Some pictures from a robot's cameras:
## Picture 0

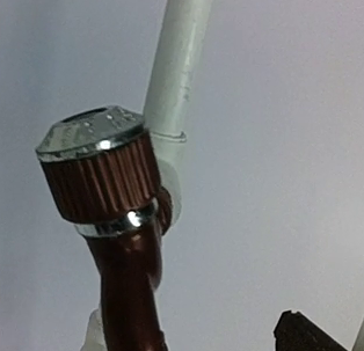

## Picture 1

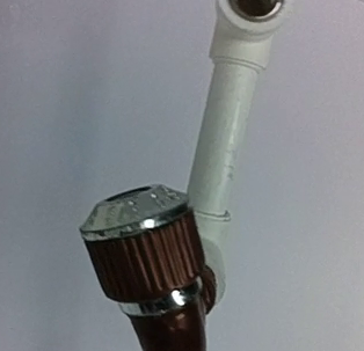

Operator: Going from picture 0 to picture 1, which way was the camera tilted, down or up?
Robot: Up
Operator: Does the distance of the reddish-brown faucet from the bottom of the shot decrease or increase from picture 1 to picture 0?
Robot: Increase
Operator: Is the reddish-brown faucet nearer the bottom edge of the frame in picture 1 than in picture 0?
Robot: Yes
